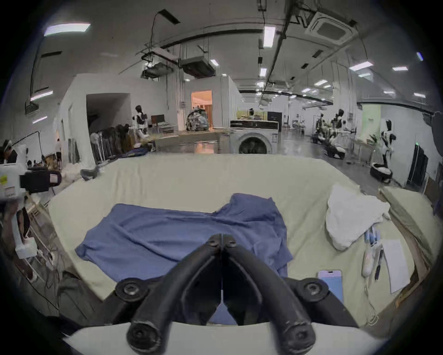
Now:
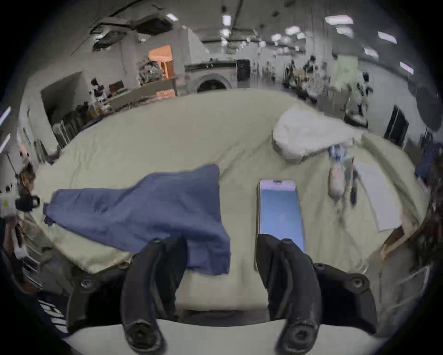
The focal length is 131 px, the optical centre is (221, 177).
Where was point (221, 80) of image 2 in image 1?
[262, 139]
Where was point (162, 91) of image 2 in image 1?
[206, 141]
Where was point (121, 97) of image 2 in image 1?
[167, 138]
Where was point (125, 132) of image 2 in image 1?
[181, 189]
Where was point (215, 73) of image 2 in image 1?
[257, 133]
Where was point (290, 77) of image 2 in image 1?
[319, 131]
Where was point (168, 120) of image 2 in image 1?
[228, 191]
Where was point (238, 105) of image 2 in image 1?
[290, 181]
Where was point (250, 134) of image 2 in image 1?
[308, 223]
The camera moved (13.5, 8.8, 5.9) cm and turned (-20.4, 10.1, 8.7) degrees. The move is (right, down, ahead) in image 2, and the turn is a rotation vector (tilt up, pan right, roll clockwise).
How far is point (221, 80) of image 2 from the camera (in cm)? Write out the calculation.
Match in image 1: (262, 139)
Lens distortion: too large to triangulate
Depth by eye ~ 121.6 cm
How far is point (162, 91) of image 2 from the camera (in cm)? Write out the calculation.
Match in image 1: (206, 141)
Lens distortion: too large to triangulate
Depth by eye ~ 106.5 cm
